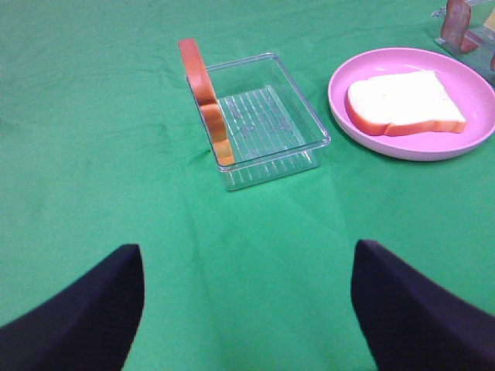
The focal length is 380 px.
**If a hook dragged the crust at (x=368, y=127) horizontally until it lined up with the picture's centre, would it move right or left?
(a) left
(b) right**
a

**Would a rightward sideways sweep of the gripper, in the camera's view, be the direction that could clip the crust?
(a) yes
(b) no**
a

